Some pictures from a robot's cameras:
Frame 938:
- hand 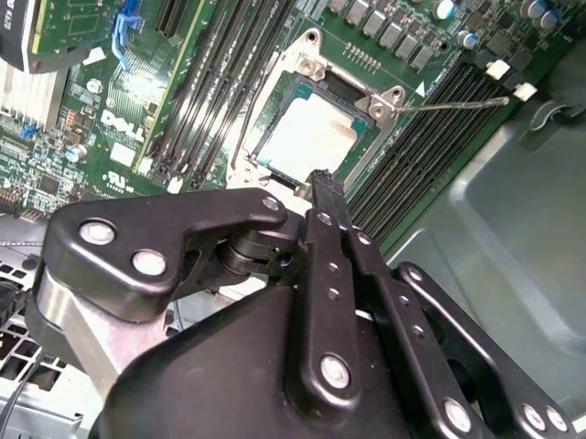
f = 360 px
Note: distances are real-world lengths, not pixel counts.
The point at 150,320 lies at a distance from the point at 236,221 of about 4 centimetres.
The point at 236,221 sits 10 centimetres from the camera.
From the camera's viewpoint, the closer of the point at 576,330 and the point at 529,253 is the point at 576,330.
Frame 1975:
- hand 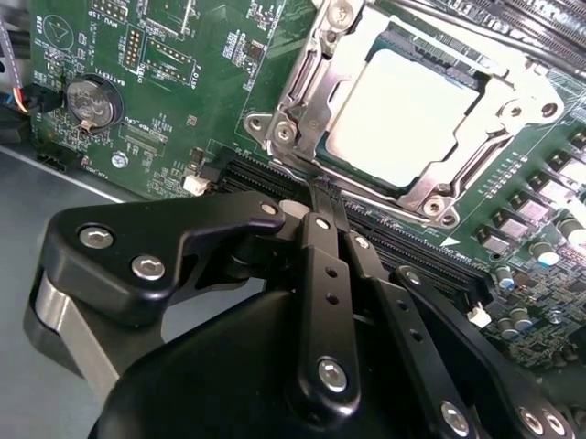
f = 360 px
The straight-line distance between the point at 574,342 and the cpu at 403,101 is 16 centimetres.
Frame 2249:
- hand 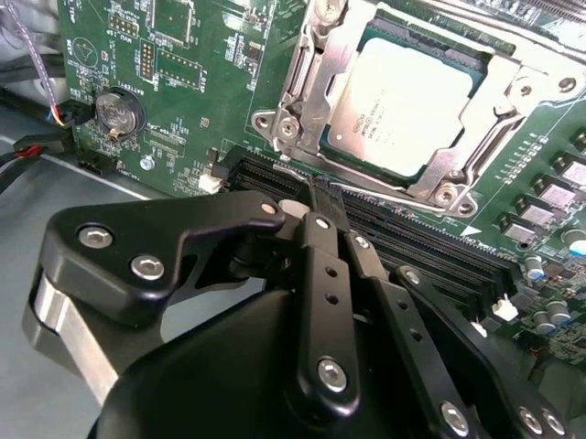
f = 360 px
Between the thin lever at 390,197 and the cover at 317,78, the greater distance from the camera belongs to the thin lever.
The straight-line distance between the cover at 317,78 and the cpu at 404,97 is 3 centimetres.
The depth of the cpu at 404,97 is 13 centimetres.
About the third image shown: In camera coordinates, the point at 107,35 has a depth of 15 centimetres.
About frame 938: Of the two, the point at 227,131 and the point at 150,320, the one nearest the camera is the point at 150,320.
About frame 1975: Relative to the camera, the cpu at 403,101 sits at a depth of 13 centimetres.
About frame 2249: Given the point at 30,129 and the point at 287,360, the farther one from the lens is the point at 30,129.
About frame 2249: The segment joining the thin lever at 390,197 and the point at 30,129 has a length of 20 centimetres.
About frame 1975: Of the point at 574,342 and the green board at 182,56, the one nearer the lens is the green board at 182,56.
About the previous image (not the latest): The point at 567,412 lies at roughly 17 centimetres from the camera.
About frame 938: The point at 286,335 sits 8 centimetres from the camera.
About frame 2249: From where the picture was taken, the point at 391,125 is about 13 centimetres away.
